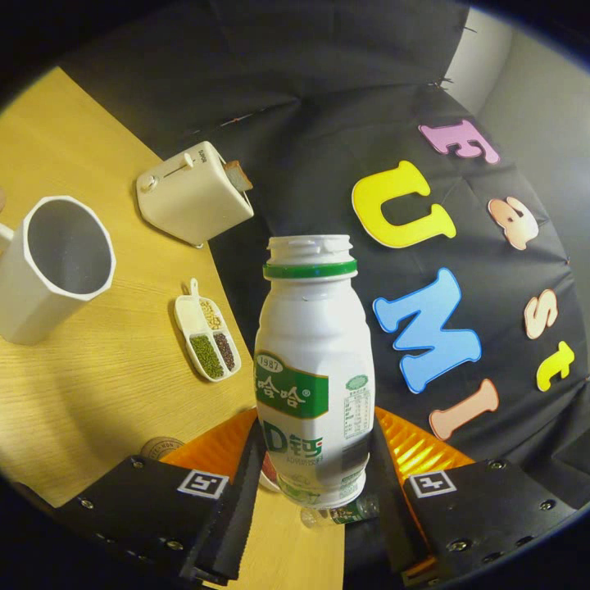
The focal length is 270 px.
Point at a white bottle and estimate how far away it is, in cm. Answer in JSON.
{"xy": [315, 352], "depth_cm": 10.0}
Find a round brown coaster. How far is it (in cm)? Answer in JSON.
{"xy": [161, 448], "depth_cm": 23.4}
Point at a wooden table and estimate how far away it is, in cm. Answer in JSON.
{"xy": [119, 401], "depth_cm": 22.6}
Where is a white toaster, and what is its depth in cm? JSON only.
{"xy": [193, 192], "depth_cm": 50.4}
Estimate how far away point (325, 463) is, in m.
0.110
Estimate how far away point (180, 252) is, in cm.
65.2
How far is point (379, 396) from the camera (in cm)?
80.2
